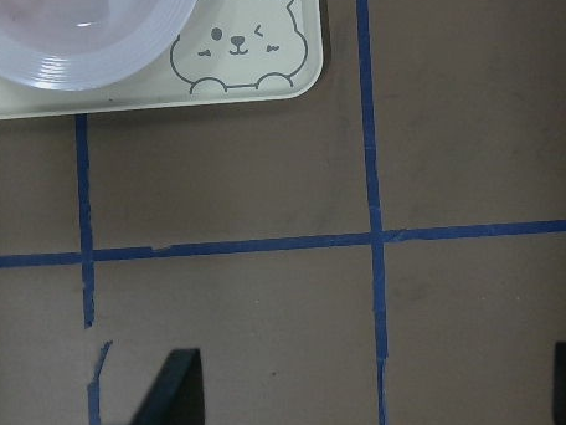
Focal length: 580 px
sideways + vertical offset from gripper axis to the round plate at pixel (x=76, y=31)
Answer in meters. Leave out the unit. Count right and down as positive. (-0.227, -0.121)
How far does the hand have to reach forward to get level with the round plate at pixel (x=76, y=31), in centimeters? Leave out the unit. 33.9
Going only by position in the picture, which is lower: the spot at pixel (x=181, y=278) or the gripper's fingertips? the gripper's fingertips
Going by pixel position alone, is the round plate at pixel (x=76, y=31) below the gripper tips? no
